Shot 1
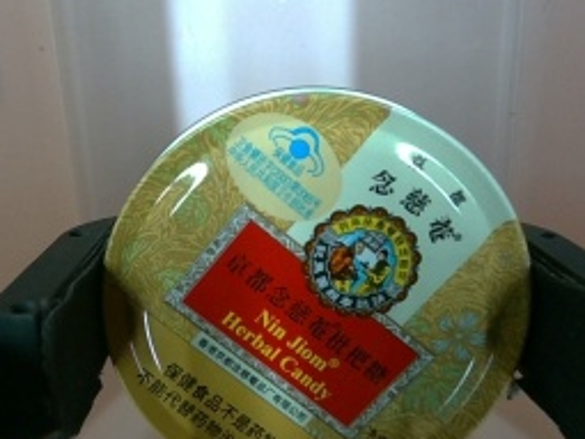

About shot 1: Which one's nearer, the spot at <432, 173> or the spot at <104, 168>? The spot at <432, 173>.
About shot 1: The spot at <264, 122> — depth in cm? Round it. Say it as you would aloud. Seven centimetres.
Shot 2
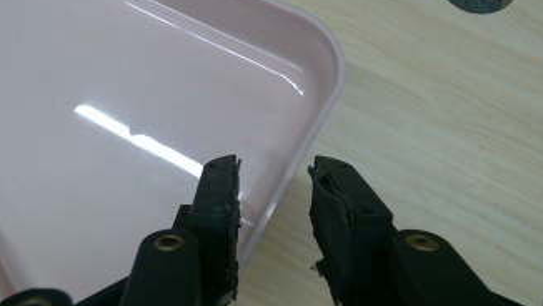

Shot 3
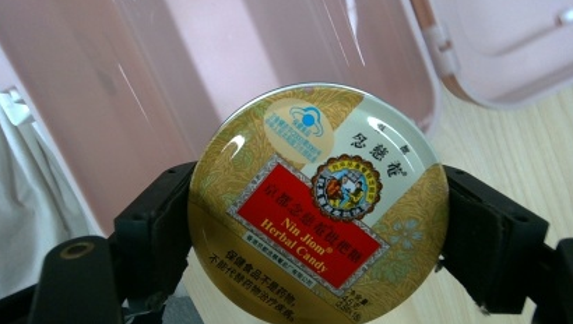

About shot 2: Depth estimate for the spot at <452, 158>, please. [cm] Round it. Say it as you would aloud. Twenty-two centimetres.
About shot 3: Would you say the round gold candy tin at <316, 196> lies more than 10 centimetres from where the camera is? No.
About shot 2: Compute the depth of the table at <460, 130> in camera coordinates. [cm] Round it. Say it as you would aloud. Twenty-three centimetres.
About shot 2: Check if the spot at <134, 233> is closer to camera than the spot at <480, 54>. Yes.
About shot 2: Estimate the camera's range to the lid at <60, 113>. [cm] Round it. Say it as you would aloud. Twenty-two centimetres.
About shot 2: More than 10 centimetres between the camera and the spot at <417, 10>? Yes.
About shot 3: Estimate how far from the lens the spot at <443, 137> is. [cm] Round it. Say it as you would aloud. Twenty-five centimetres.
